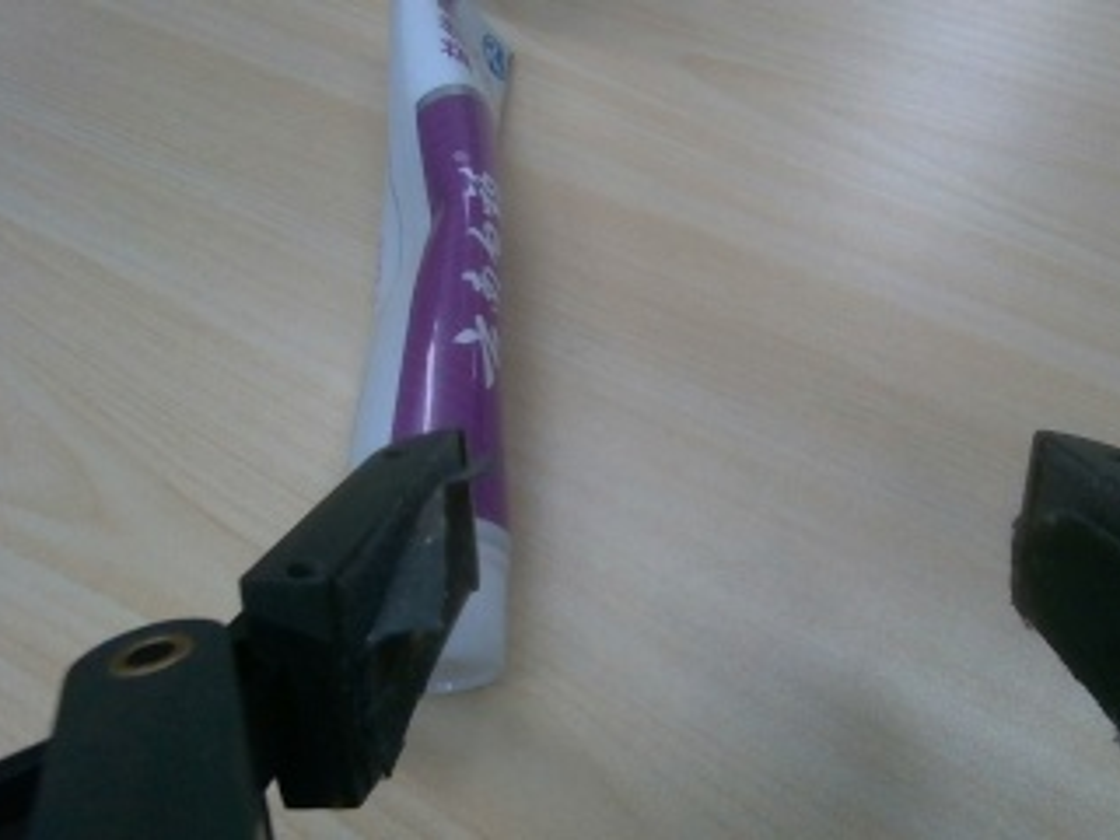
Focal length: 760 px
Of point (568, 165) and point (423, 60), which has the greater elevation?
point (423, 60)
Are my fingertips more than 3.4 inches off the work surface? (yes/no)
no
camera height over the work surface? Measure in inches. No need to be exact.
6
